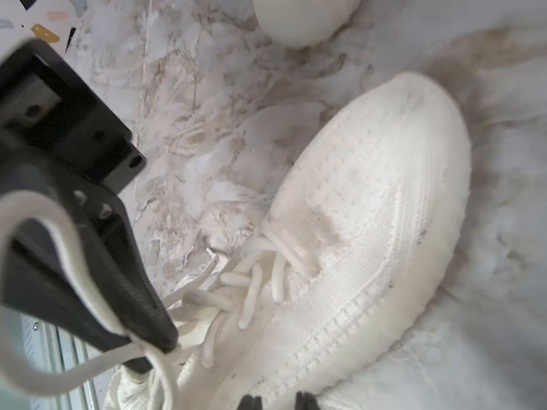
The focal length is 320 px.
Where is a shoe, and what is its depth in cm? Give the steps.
Position in the image: (318, 294)
Edge pixels: (238, 249), (364, 365)
Apparent size = √((364 − 238)² + (365 − 249)²) = 171 px
Real size ≈ 7.6 cm
Distance from the camera = focal length × real size ÷ apparent size = 320 × 7.6 ÷ 171 = 14.2 cm
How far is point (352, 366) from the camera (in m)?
0.145
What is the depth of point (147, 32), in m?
0.377
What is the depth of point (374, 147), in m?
0.144
